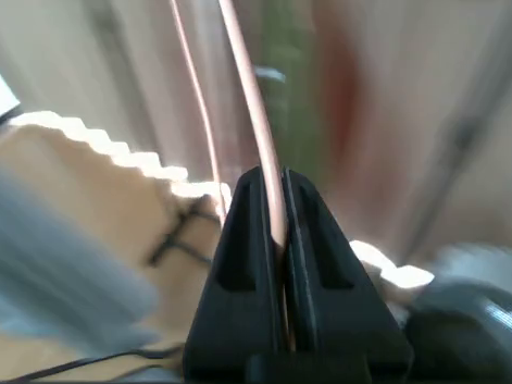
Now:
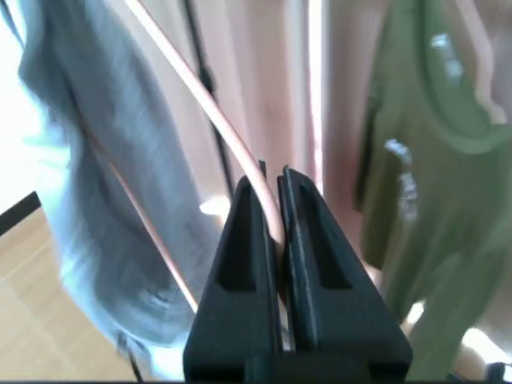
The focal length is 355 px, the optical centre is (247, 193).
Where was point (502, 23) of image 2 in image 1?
out of view
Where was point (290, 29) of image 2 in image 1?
out of view
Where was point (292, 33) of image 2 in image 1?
out of view
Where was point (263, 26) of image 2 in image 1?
out of view
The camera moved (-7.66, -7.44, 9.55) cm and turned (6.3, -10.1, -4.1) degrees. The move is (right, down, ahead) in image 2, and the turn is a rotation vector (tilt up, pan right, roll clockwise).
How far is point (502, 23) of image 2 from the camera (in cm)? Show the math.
Match in image 1: out of view, so can't triangulate
Depth ≈ 45.9 cm
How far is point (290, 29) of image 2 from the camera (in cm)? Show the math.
Match in image 1: out of view, so can't triangulate
Depth ≈ 63.1 cm
